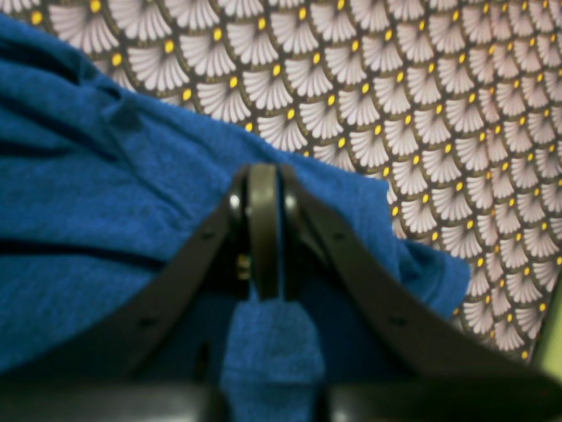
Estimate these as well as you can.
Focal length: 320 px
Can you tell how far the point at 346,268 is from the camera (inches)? 2.9in, roughly.
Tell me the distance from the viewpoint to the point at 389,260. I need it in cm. The point at 389,260 sits about 19.2cm away.
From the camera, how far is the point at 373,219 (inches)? Looks like 7.4in.
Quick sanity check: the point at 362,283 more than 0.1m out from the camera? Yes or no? No.
